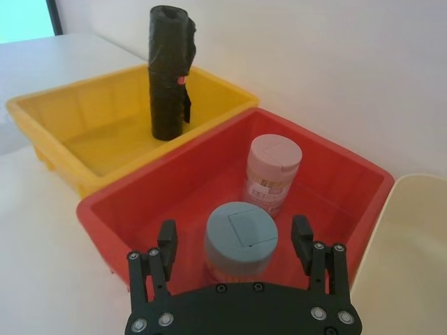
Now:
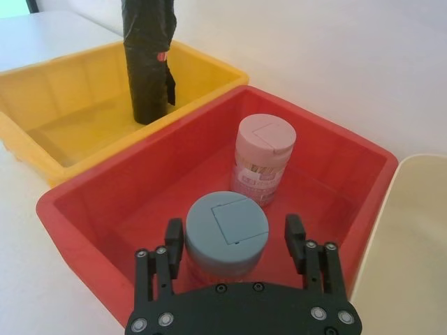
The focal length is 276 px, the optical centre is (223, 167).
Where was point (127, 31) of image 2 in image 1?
[152, 57]
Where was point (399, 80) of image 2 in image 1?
[397, 106]
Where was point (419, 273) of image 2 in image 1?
[415, 285]
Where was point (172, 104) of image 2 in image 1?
[187, 122]
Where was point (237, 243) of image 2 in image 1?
[250, 246]
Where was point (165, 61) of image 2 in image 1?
[184, 84]
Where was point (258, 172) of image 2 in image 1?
[267, 186]
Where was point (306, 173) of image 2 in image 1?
[310, 189]
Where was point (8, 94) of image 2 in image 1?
[44, 111]
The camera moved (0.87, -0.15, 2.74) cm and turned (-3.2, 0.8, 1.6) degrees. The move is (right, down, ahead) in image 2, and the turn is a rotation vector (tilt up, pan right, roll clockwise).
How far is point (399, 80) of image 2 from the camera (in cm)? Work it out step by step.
In image 1: (397, 106)
Lens distortion: small
Without the rotation = (397, 106) rotated by (3.2, -0.8, -1.6) degrees = (392, 85)
Shift in x = 392 - 399 = -7 px, too small to triangulate
Depth: about 30.0 cm
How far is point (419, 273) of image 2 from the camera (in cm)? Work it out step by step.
In image 1: (415, 285)
Lens distortion: small
Without the rotation = (415, 285) rotated by (3.2, -0.8, -1.6) degrees = (408, 261)
Shift in y = 261 - 273 = -12 px
Pixels from centre = 261 - 167 = 94 px
Depth = (focal length * move down - pixels from centre * move ahead) / shift = (276 * (-0.15) - 94 * 2.74) / (-12) = (-41.4 - 257.56) / (-12) = -298.96 / (-12) = 24.9 cm
